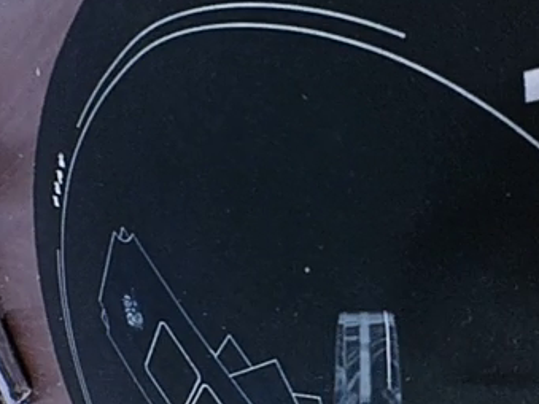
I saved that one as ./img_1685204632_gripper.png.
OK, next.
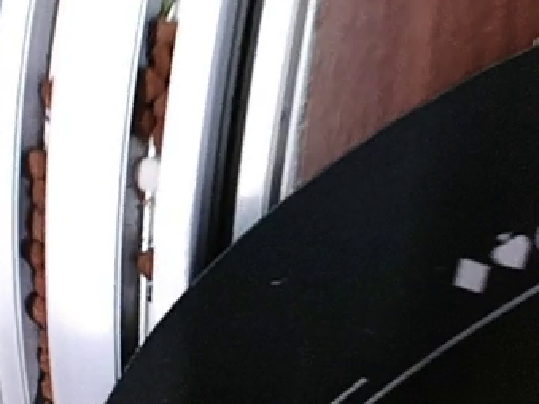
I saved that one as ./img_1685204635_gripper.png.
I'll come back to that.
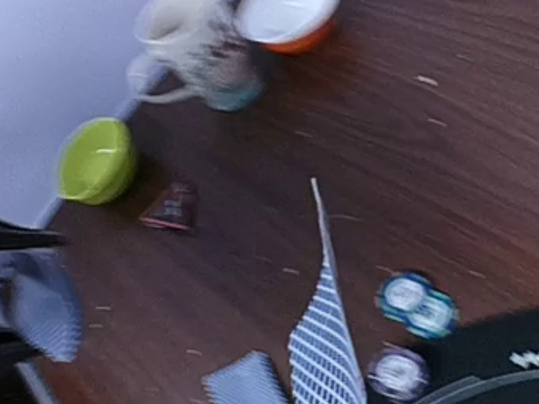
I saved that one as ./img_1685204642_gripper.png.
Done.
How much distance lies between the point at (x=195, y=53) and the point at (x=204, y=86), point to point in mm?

~65 millimetres

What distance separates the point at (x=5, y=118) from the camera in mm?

~675 millimetres

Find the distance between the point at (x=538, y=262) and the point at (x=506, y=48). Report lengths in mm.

~247 millimetres

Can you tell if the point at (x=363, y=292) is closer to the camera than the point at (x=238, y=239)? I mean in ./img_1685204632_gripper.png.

yes

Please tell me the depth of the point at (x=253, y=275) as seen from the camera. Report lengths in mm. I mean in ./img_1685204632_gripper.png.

~183 millimetres

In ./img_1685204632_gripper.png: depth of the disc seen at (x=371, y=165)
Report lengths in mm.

~137 millimetres

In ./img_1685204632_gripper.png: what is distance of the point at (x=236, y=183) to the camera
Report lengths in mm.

~179 millimetres

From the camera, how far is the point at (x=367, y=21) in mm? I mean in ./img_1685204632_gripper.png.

~128 millimetres

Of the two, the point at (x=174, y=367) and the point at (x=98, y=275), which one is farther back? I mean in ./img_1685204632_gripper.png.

the point at (x=98, y=275)

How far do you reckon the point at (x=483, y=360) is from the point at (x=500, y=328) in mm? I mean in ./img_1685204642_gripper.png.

~29 millimetres

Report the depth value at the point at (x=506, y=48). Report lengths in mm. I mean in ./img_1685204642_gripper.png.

~520 millimetres

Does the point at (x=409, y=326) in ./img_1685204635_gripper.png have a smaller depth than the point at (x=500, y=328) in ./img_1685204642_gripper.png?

yes

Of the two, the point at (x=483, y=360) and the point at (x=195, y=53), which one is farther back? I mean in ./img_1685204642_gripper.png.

the point at (x=195, y=53)

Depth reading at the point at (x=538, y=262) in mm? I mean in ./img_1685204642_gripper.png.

~406 millimetres

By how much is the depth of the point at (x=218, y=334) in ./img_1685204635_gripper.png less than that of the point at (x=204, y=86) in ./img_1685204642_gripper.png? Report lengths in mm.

485 millimetres

